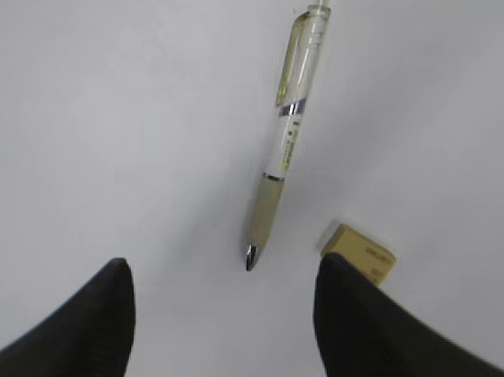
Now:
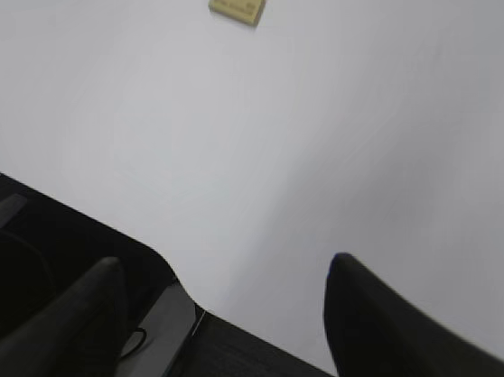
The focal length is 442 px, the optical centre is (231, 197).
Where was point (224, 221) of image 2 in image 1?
out of view
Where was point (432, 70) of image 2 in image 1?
out of view
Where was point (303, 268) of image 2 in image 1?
out of view
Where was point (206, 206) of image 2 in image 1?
out of view
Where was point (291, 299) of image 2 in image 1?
out of view
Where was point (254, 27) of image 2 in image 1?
hidden
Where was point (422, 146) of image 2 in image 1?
out of view
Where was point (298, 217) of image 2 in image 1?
out of view
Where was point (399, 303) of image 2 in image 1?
on the gripper
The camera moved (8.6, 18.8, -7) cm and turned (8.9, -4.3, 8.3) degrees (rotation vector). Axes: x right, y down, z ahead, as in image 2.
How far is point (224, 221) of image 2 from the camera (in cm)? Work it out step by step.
Match in image 1: out of view, so can't triangulate
Estimated depth ~ 31.6 cm
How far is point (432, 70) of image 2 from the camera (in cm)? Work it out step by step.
Match in image 1: out of view, so can't triangulate
Estimated depth ~ 29.6 cm
